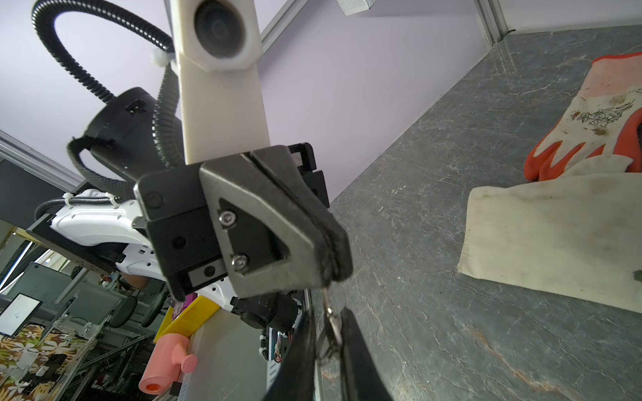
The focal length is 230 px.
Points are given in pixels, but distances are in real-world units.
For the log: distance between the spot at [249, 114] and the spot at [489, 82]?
It comes to 58.1 cm.
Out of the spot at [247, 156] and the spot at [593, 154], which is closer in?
The spot at [247, 156], I think.
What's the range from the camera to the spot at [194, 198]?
Maybe 11.4 cm.
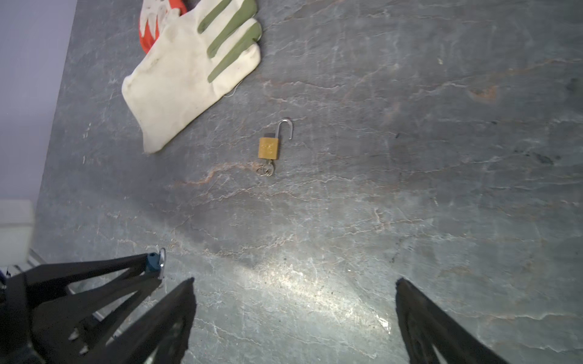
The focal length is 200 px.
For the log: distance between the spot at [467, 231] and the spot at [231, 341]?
It comes to 28.6 cm.
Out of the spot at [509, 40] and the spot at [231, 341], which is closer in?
The spot at [509, 40], I think.
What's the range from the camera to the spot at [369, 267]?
Maybe 20.5 cm.
